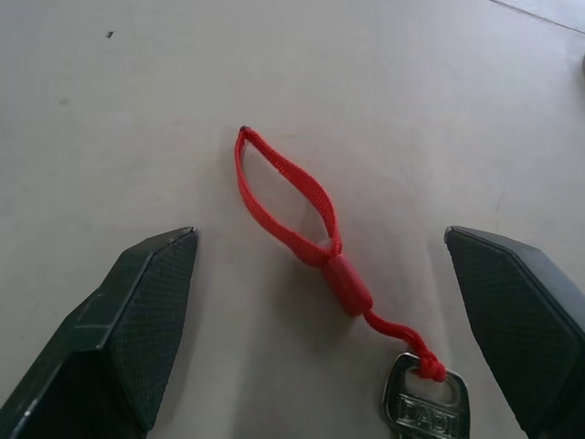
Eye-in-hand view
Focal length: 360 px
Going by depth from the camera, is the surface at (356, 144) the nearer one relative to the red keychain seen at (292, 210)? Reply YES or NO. NO
